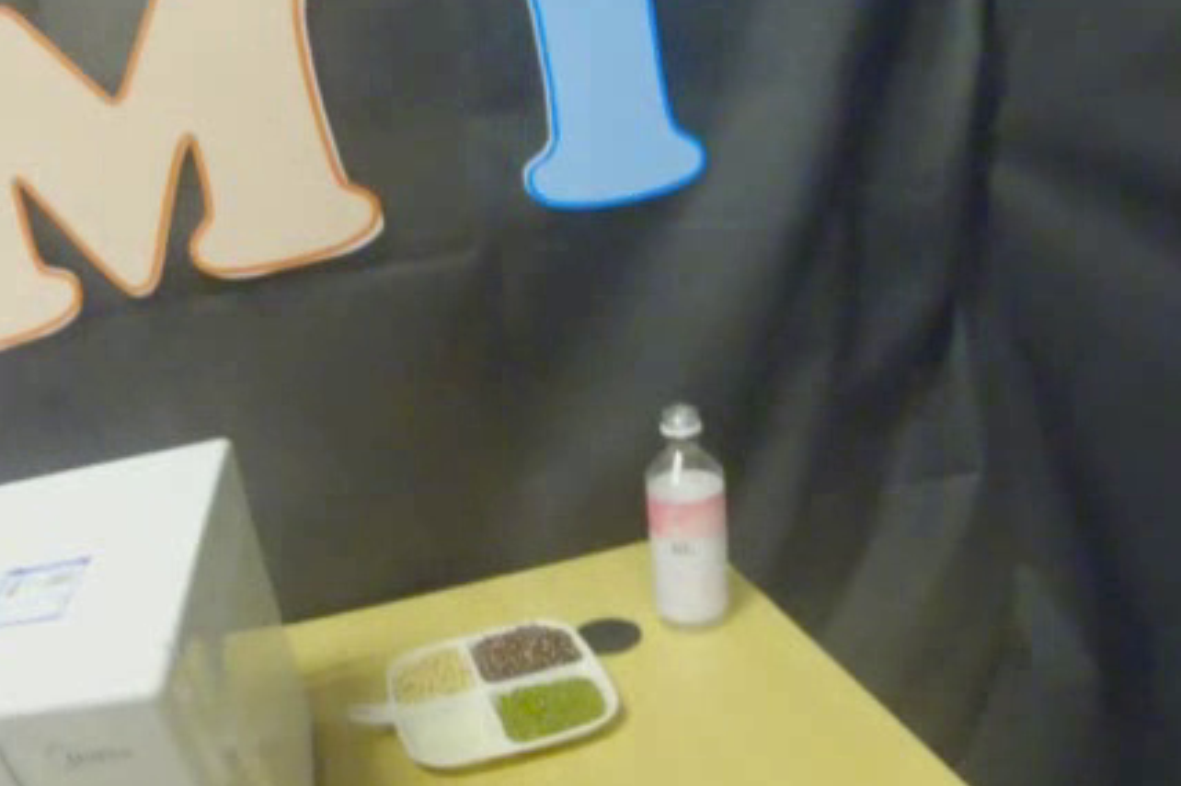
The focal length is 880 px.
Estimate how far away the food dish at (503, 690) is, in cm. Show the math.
Real size ≈ 16.1 cm
Edges: (383, 721), (606, 670)
Apparent size = sqrt((606 - 383)^2 + (721 - 670)^2) = 229 px
Distance = focal length * real size / apparent size = 880 * 16.1 / 229 = 61.9 cm
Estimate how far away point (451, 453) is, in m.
0.727
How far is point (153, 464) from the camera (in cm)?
51.8
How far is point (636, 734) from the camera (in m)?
0.545
